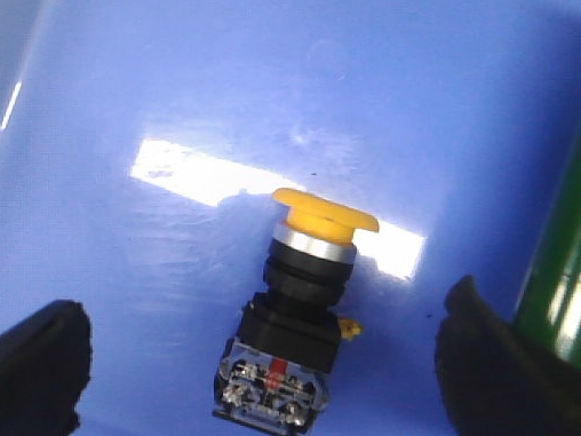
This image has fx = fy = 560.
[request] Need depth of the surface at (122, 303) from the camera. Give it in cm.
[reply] approximately 21.5 cm
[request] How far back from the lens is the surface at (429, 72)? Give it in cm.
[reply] approximately 21.6 cm
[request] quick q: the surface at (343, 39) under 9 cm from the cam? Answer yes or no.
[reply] no
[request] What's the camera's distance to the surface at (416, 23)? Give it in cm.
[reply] approximately 21.6 cm
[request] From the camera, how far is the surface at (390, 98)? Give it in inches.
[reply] approximately 8.5 in
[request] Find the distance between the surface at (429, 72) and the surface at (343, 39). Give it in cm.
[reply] approximately 3.5 cm
